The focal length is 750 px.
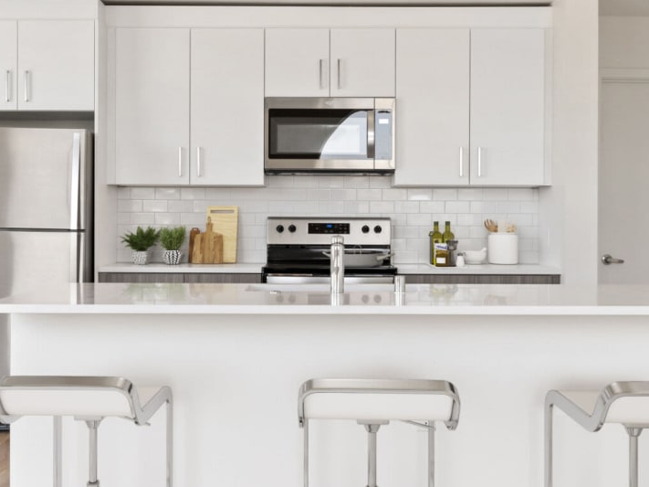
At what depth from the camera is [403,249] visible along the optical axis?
481 cm

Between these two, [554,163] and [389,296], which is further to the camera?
[554,163]

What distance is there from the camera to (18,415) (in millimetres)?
2170

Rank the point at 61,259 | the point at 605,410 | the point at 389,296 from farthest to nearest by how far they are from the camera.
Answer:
the point at 61,259
the point at 389,296
the point at 605,410

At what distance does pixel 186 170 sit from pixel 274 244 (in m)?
0.72

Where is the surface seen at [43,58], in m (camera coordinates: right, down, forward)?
(-1.57, -1.03, 4.16)

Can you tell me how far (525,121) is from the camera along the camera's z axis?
438cm

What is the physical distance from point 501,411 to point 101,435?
4.65 ft

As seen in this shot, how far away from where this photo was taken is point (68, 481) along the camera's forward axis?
2.67 metres

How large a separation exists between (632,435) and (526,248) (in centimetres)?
257

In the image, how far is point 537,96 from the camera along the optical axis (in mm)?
4368

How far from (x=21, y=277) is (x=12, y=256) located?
4.8 inches

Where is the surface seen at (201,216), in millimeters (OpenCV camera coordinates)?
(-789, -176, 4795)

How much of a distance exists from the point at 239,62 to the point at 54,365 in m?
2.32

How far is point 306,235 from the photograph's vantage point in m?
4.70

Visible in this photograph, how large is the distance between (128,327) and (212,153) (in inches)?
76.4

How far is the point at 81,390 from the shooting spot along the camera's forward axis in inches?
82.4

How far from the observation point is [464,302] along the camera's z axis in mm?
2440

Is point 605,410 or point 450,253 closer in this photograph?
point 605,410

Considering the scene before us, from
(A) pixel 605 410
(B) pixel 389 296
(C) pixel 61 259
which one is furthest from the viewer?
(C) pixel 61 259

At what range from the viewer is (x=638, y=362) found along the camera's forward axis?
2641 millimetres

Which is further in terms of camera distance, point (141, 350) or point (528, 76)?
point (528, 76)

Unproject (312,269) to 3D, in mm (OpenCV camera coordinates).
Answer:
(-68, 151, 4299)
